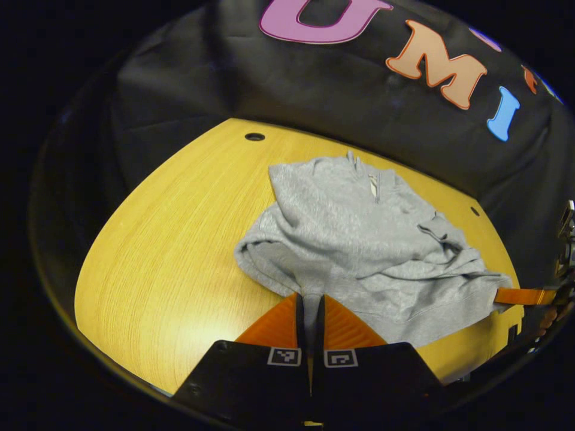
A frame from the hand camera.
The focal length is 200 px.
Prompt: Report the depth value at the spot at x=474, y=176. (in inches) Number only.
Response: 16.4

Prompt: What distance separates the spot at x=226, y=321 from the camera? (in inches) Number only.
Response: 6.8

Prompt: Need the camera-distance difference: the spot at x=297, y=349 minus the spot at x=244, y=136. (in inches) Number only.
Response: -15.6

